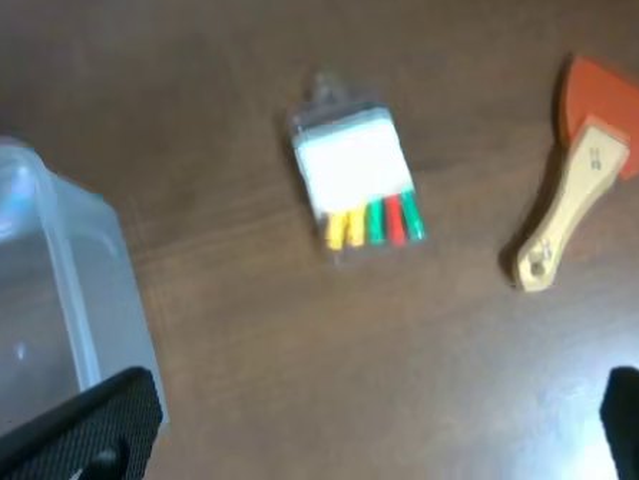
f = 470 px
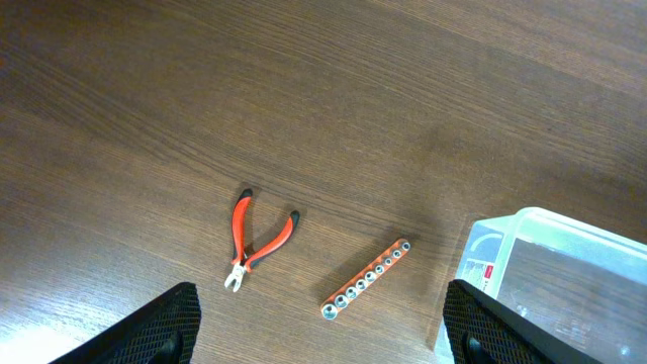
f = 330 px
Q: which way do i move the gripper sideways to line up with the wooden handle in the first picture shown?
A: right
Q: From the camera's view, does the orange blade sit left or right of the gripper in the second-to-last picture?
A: right
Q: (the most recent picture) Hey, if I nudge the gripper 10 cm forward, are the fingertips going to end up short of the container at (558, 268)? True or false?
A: true
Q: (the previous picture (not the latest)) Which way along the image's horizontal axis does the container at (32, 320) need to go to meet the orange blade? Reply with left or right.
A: right
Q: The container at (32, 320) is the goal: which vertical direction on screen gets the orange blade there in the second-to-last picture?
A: down
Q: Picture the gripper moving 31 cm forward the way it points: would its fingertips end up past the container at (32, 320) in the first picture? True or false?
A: true
